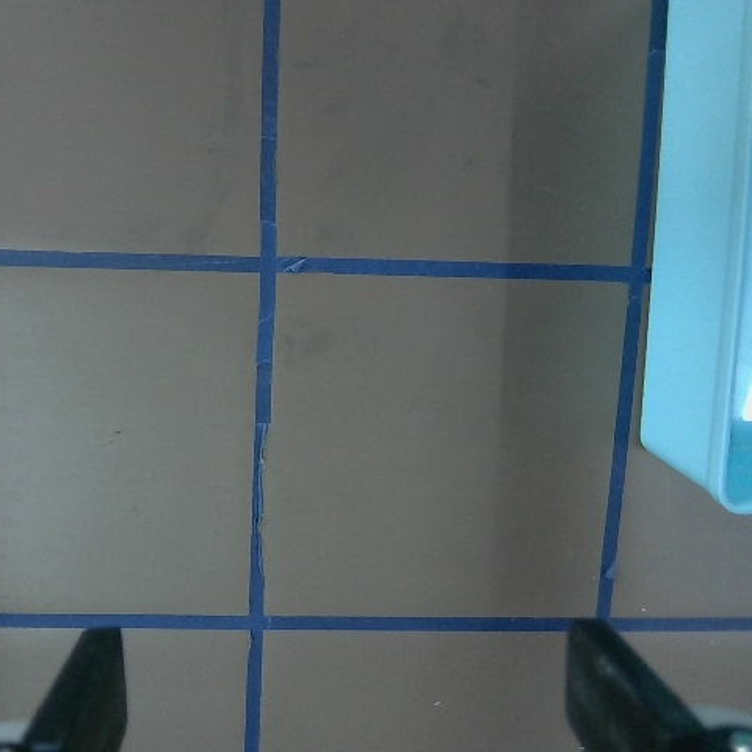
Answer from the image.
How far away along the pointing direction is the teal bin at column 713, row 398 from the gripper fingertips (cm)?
24.5

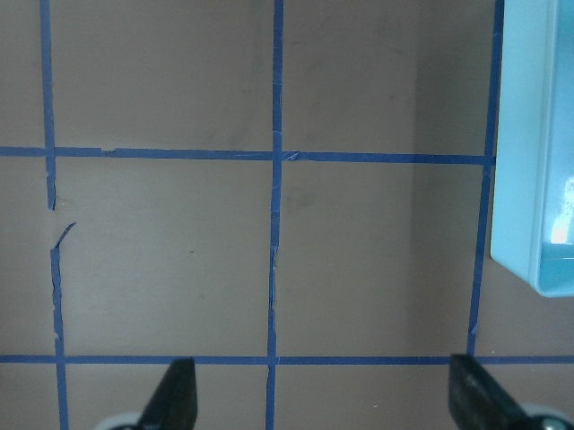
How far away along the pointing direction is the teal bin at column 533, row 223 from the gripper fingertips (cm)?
24.4

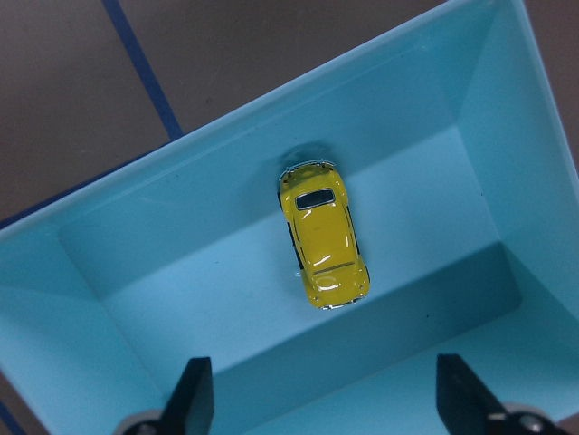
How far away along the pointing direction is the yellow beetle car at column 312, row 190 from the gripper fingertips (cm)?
12.2

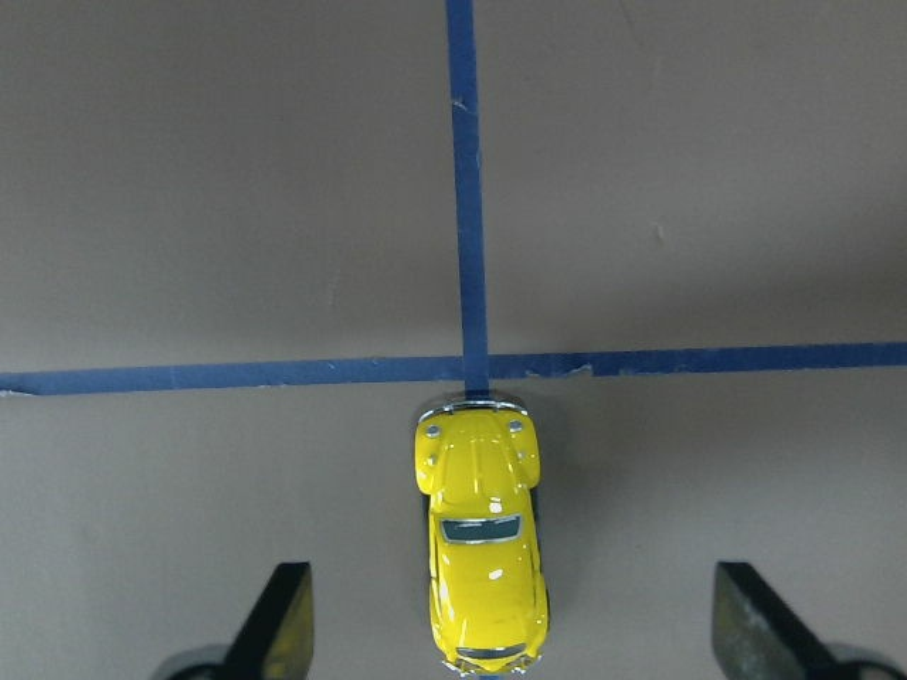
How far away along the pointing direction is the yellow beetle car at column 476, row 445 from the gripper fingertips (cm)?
7.9

